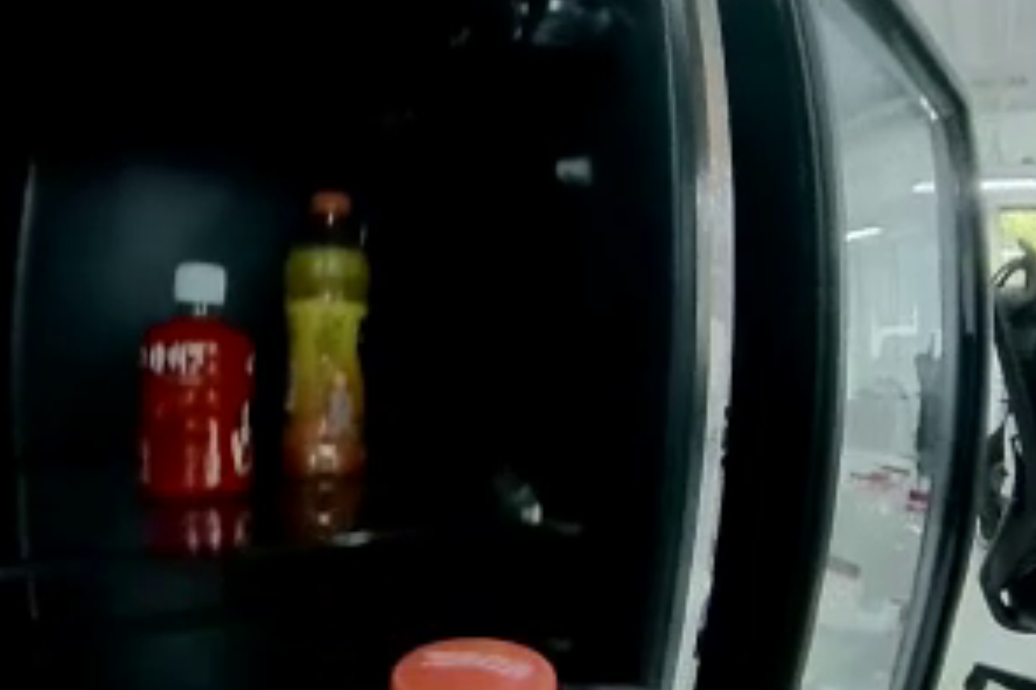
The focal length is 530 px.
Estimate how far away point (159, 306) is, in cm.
37.6
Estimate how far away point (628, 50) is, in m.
0.234
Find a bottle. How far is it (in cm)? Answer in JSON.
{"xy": [201, 369], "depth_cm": 28.6}
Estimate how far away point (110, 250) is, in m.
0.352
